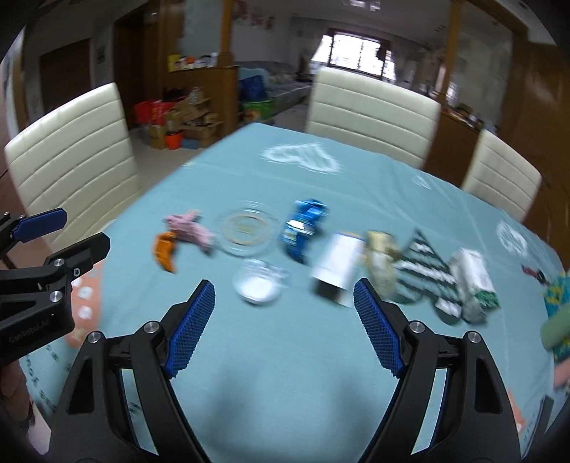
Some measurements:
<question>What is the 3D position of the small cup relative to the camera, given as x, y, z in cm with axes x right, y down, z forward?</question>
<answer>(-2.7, 6.0, 22.4)</answer>
